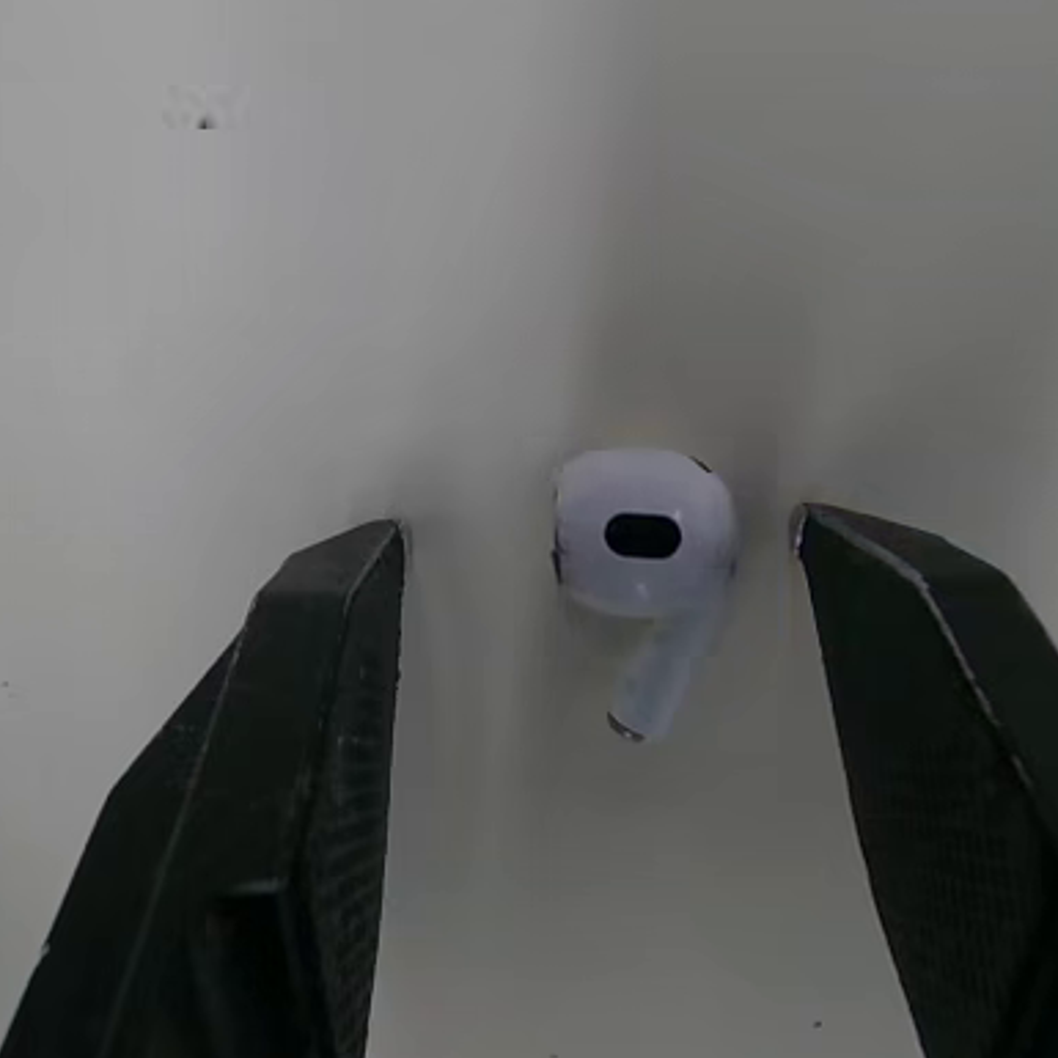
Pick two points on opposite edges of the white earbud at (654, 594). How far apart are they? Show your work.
Real span ≈ 1.5 cm
Opposite edges: (570, 594), (726, 594)
Span in the image = 726 − 570 = 156 px
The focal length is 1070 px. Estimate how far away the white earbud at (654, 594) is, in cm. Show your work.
Distance = focal length × real span / span in the image = 1070 × 1.5 / 156 = 10.3 cm
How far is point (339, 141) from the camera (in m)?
0.092
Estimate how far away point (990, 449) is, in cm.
9.9
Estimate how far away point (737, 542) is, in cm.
10.1
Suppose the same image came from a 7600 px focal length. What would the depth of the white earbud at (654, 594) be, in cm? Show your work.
Distance = focal length × real span / span in the image = 7600 × 1.5 / 156 = 73.1 cm
